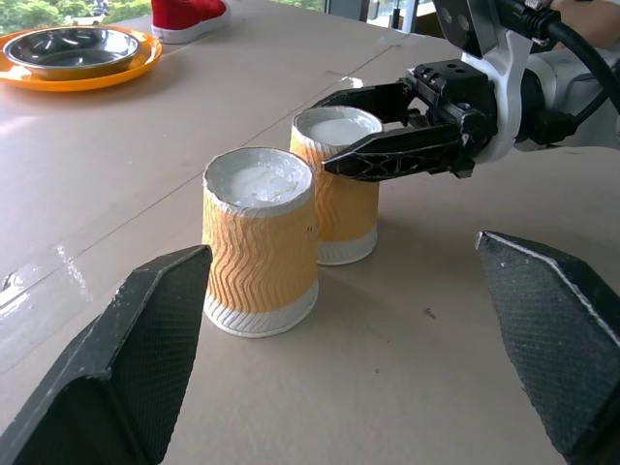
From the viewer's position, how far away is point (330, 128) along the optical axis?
22.6cm

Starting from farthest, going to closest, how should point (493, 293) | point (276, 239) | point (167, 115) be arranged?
point (167, 115) > point (276, 239) > point (493, 293)

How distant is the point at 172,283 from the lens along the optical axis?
7.6cm

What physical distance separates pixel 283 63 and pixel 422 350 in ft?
1.438

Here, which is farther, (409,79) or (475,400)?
(409,79)

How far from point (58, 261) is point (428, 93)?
249 millimetres

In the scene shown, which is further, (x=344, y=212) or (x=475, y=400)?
(x=344, y=212)

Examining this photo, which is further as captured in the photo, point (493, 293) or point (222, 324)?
point (222, 324)

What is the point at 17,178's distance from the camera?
0.298 metres

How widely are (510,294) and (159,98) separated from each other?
1.402ft

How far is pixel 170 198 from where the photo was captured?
29.4cm

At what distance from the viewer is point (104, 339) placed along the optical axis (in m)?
0.061

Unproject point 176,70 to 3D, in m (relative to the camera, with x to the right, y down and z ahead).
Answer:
(-0.168, -0.207, 0.479)

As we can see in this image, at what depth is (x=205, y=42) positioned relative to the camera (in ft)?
1.849

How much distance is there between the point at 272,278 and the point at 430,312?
0.103 m

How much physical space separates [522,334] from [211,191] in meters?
0.136

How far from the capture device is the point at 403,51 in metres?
0.587

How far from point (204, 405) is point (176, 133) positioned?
0.270m

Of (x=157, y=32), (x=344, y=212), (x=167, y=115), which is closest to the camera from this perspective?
(x=344, y=212)

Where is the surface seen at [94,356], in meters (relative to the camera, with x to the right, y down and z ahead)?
(-0.033, 0.019, 0.058)

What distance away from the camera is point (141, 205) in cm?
28.5

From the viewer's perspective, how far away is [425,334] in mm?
219

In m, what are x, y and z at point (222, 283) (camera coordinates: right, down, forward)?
(-0.044, 0.025, 0.193)
